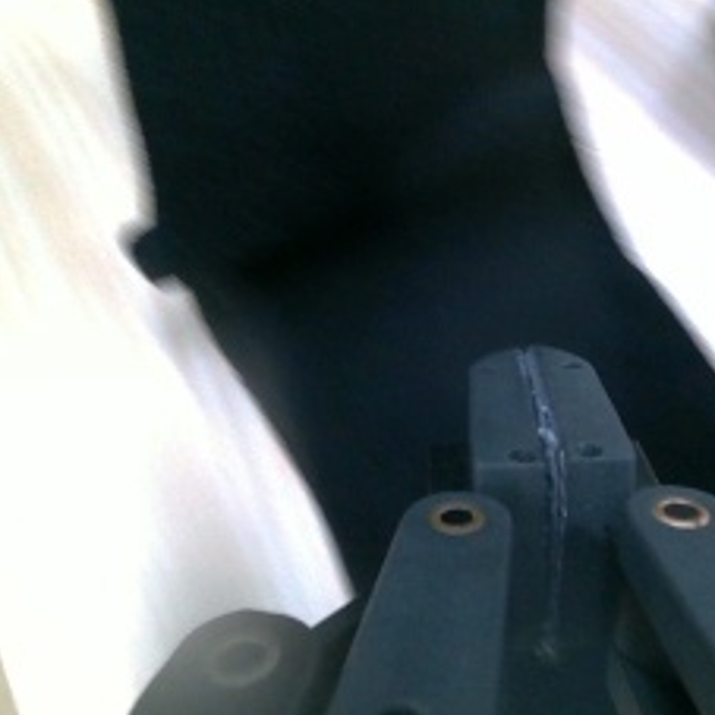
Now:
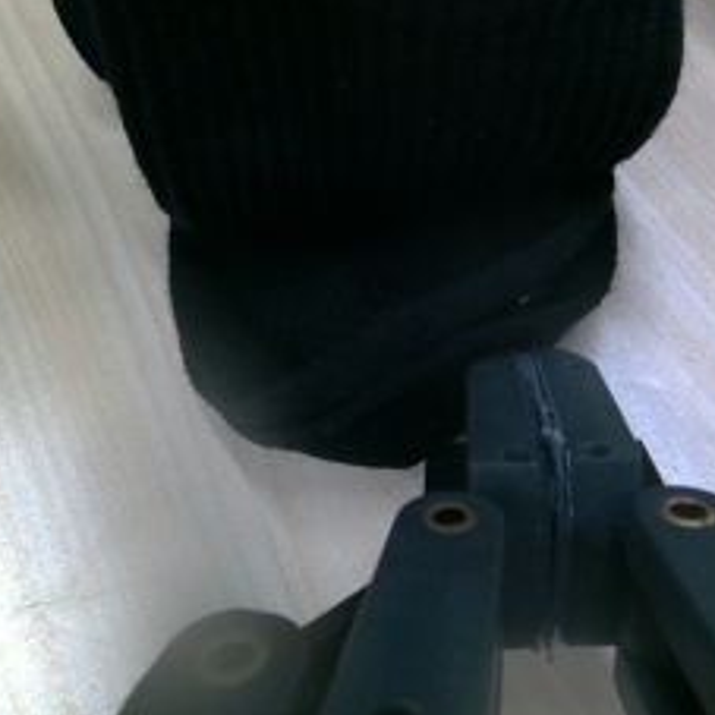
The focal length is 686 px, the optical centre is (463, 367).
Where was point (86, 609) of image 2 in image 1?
hidden
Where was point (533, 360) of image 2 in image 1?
on the gripper
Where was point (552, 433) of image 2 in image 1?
on the gripper
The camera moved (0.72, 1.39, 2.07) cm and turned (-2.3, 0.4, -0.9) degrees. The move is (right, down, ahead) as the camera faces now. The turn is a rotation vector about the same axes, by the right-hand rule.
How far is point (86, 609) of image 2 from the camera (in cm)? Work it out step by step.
Match in image 1: hidden, so can't triangulate
Depth: about 11.2 cm
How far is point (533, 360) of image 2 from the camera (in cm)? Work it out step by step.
Match in image 1: it moves with the camera, so can't triangulate
Depth: about 8.8 cm
